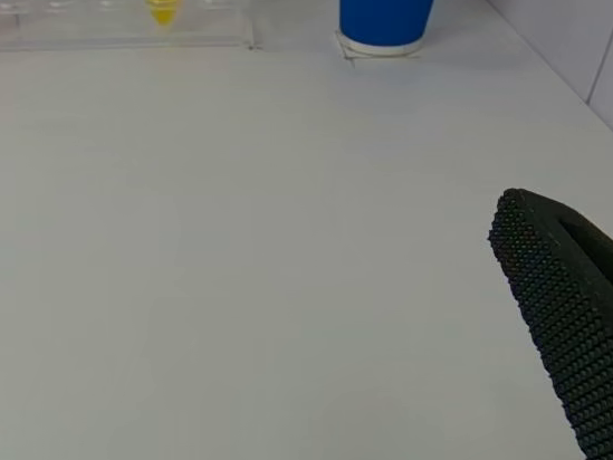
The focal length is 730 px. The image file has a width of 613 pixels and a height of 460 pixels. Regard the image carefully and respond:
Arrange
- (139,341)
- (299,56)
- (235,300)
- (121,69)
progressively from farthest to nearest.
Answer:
(299,56)
(121,69)
(235,300)
(139,341)

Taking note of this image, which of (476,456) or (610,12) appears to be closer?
(476,456)

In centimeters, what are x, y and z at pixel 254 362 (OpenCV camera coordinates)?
(-2.1, 5.2, 28.6)

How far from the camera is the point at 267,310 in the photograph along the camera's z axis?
0.310 m

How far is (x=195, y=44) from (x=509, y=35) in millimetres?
229

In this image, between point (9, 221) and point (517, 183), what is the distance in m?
0.263

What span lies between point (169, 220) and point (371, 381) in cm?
13.2

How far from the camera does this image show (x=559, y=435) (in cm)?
27.3

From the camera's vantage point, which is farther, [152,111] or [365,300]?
[152,111]

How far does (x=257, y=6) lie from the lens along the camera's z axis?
1.953 ft

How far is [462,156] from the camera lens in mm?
425

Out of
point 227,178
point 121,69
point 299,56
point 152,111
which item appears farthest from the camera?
point 299,56

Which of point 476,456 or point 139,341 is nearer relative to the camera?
point 476,456

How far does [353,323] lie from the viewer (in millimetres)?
309

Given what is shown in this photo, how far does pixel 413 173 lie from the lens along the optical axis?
0.408 m

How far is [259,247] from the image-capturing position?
34.4 cm

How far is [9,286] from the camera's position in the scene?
12.02 inches

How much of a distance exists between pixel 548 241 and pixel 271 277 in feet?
0.729

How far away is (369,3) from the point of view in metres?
0.500

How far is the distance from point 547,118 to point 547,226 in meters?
0.373

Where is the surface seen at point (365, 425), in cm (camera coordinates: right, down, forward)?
(2.0, 7.0, 26.7)

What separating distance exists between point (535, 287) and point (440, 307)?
0.684 ft

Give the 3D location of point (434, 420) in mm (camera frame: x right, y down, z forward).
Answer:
(44, 68, 272)
